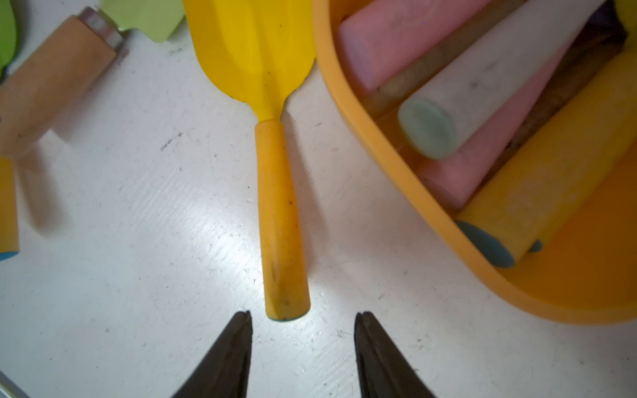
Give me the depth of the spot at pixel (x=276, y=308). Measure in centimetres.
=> Approximately 11.4 centimetres
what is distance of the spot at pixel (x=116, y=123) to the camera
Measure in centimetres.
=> Approximately 14.6 centimetres
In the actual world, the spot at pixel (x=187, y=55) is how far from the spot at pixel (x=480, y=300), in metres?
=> Approximately 0.237 metres
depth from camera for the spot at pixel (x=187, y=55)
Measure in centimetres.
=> Approximately 13.9 centimetres
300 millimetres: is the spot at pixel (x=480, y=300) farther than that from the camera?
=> No
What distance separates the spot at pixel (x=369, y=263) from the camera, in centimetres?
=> Approximately 14.7 centimetres
